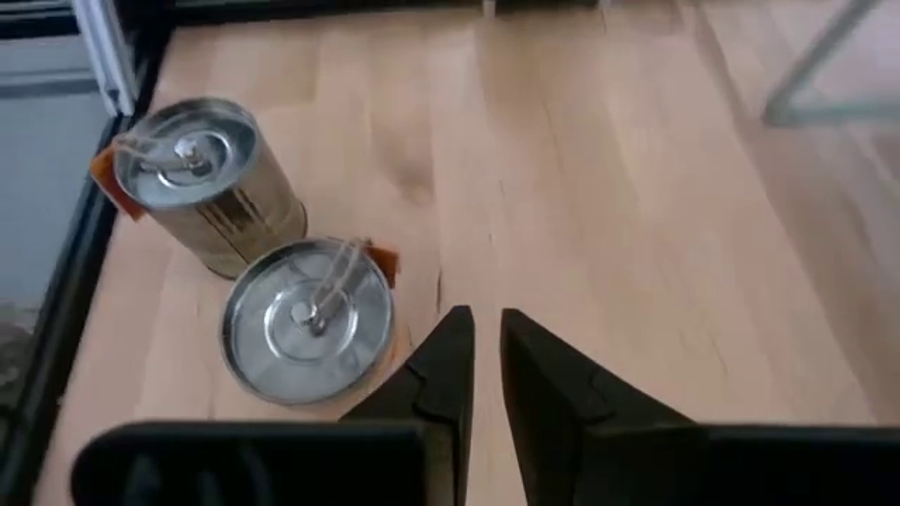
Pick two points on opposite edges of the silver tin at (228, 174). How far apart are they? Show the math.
True span ≈ 6.8 cm
Endpoints: (154, 218), (269, 151)
Span in pixels = √((269 − 154)² + (218 − 151)²) = 133 px
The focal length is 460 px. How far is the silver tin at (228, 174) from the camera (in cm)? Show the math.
Distance from the camera = focal length × true span ÷ span in pixels = 460 × 6.8 ÷ 133 = 23.5 cm
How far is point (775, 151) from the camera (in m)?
0.340
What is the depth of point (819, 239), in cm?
30.6
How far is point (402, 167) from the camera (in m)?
0.342
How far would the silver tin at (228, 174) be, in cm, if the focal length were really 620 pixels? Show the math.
Distance from the camera = focal length × true span ÷ span in pixels = 620 × 6.8 ÷ 133 = 31.7 cm
